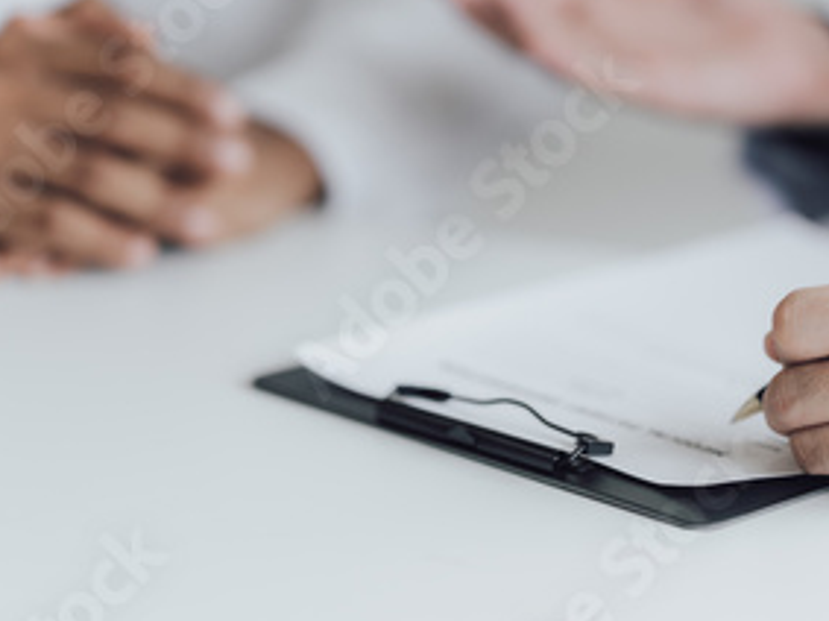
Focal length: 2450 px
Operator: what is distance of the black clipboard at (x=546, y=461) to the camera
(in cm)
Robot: 82.1 centimeters
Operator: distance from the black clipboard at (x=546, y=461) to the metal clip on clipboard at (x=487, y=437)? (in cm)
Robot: 2.7 centimeters
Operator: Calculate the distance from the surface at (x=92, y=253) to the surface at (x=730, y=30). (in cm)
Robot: 34.2 centimeters
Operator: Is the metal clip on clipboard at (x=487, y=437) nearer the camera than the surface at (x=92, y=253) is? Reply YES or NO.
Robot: YES
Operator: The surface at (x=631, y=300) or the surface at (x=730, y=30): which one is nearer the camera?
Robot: the surface at (x=631, y=300)
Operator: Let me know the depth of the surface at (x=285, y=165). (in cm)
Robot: 121.7 centimeters
